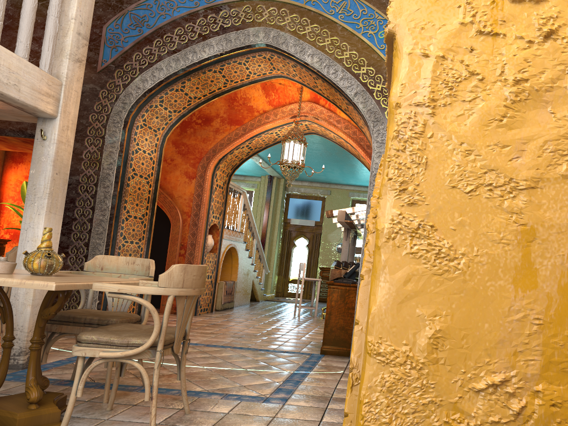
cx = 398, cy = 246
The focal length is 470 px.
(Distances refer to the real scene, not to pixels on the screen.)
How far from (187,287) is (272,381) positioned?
204cm

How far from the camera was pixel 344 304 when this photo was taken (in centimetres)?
681

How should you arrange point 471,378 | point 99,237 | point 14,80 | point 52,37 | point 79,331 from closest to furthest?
point 471,378 < point 79,331 < point 14,80 < point 52,37 < point 99,237

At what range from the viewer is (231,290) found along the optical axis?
11854mm

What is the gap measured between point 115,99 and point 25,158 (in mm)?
4916

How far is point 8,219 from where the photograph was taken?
32.6ft

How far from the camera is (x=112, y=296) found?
3.04 metres

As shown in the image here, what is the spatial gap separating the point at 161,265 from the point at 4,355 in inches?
314

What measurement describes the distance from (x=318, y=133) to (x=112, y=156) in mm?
5089

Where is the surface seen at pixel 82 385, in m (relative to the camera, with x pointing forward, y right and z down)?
(3.04, -2.01, 0.89)

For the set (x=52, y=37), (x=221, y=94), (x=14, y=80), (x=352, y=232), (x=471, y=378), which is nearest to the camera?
(x=471, y=378)

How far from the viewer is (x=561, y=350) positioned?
959 mm

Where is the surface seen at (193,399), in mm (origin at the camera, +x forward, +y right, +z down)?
(4098, -1752, 1320)

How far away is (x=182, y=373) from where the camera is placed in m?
3.63

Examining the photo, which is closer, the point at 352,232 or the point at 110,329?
the point at 110,329

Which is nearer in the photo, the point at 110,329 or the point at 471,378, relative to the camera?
the point at 471,378

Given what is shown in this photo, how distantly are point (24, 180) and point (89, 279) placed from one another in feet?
29.2

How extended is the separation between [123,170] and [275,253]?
10.6 m

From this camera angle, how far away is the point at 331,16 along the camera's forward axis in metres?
6.94

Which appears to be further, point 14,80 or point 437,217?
point 14,80

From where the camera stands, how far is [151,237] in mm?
7861

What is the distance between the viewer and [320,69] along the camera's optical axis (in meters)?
6.82

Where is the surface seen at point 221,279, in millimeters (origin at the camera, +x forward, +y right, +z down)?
(12385, -4608, 850)
